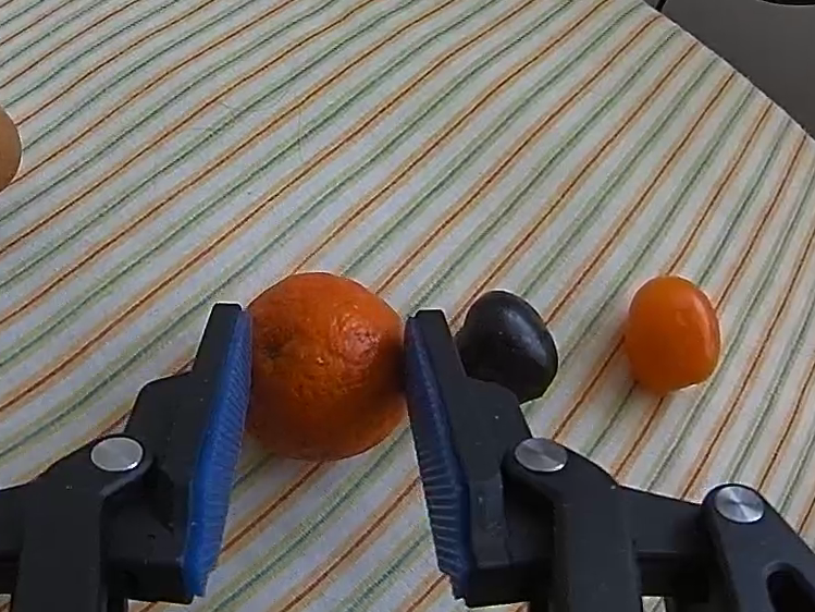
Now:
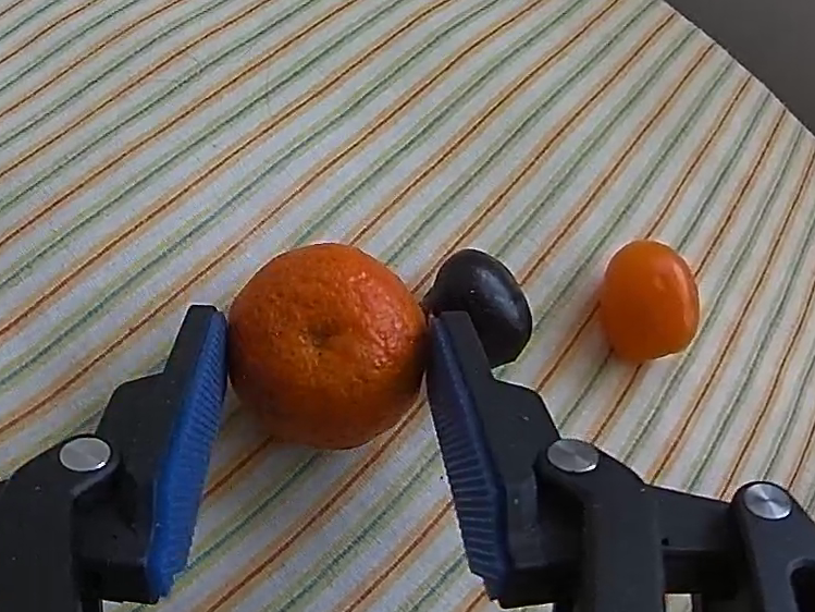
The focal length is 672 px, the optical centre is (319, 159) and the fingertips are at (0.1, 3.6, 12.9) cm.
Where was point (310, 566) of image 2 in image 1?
[347, 595]
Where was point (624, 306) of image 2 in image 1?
[646, 340]
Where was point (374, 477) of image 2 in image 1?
[408, 510]
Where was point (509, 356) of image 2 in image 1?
[535, 392]
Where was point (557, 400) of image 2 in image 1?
[583, 431]
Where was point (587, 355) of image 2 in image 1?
[612, 388]
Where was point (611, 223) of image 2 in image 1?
[635, 258]
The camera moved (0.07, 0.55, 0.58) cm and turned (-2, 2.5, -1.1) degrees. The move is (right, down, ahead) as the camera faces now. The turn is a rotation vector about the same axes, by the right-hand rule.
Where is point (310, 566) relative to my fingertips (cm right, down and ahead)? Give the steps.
Match in image 1: (347, 595)
Lens distortion: too large to triangulate
Estimated depth ≈ 11.4 cm
Right of the camera ≈ -0.2 cm
Down from the camera ≈ 8.0 cm
Offset = (right, down, depth) − fingertips = (-0.2, 8.0, 11.4) − (0.1, 3.6, 12.9) = (-0.3, 4.4, -1.5) cm
Is that point where the fingertips would close? no
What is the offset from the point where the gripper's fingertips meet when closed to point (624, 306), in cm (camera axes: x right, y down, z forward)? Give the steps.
Match in image 1: (646, 340)
Lens distortion: too large to triangulate
Estimated depth ≈ 14.0 cm
Right of the camera ≈ 7.0 cm
Down from the camera ≈ 3.4 cm
Offset = (right, down, depth) − fingertips = (7.0, 3.4, 14.0) − (0.1, 3.6, 12.9) = (6.9, -0.2, 1.1) cm
Is that point where the fingertips would close? no
